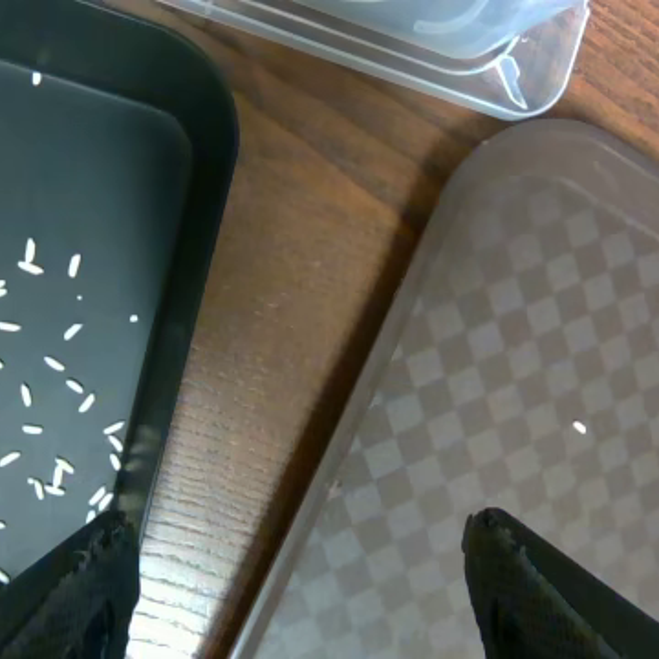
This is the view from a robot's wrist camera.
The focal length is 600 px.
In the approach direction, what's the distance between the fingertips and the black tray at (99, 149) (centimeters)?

11.4

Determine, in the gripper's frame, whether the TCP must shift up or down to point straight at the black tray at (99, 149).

up

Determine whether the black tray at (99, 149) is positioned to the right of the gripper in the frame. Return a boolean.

false

